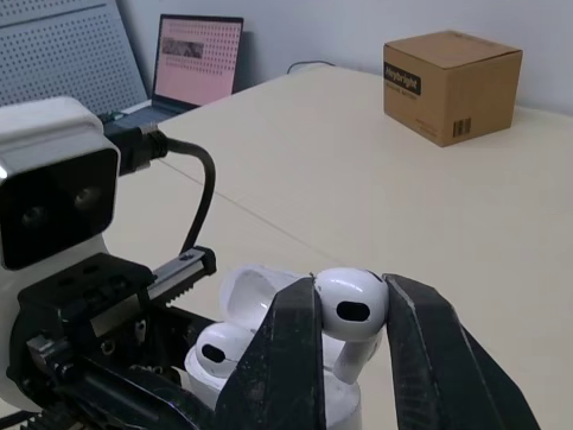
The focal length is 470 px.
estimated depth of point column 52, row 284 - 6 inches.
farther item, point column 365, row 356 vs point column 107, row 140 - Point column 107, row 140.
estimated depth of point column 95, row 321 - 6 inches.
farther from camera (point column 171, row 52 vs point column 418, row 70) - Point column 171, row 52.
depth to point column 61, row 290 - 6 inches.
